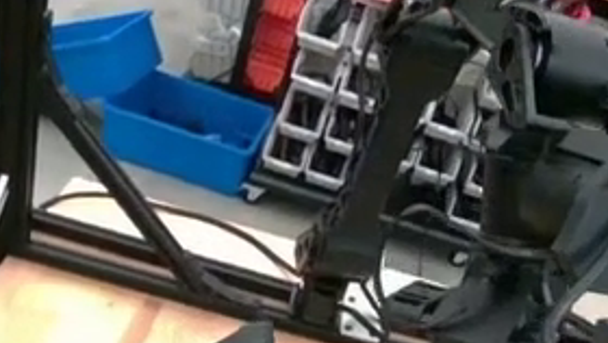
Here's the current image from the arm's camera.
How far is the surface at x=150, y=5 from me, looking through this camera? Round it. Spell it out. Three hundred ninety-six centimetres
please estimate depth for the surface at x=426, y=37
Round it. Spell it out. Sixty-one centimetres
Need to know the nearer one: the surface at x=596, y=205 or the surface at x=457, y=155. The surface at x=596, y=205
